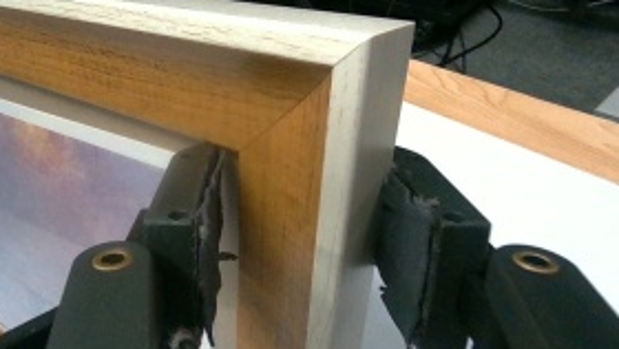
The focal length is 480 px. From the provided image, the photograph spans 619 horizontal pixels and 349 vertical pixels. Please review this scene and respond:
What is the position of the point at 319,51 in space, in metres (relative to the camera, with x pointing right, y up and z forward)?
(0.001, 0.018, 0.072)

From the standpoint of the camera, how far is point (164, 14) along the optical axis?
0.276 ft

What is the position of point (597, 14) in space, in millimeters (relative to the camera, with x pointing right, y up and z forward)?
(946, 533, 1703)

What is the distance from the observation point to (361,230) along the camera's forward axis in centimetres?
8.8

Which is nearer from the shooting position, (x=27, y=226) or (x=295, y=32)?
(x=295, y=32)

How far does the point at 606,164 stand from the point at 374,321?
0.21m

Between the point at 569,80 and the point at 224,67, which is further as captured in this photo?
the point at 569,80

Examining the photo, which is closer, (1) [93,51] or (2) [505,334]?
(2) [505,334]

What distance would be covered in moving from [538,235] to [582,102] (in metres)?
1.27

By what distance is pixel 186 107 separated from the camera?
0.309 feet

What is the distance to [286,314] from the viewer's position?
9.4 cm

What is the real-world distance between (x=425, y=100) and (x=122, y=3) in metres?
0.36

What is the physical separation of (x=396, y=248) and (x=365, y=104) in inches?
1.09

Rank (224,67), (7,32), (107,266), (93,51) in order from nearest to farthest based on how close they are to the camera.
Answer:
(107,266) < (224,67) < (93,51) < (7,32)

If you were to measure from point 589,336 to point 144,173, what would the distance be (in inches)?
3.76

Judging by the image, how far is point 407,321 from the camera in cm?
8.3

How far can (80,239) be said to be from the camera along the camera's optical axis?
161 mm

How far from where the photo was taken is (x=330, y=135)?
0.253 ft

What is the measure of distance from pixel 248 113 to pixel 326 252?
0.03 meters

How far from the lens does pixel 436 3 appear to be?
1526 millimetres

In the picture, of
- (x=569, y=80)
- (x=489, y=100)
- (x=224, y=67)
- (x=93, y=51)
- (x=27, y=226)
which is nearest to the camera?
(x=224, y=67)

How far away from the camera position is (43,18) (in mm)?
114

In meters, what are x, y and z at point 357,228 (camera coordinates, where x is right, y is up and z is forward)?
(0.008, -0.009, 0.086)
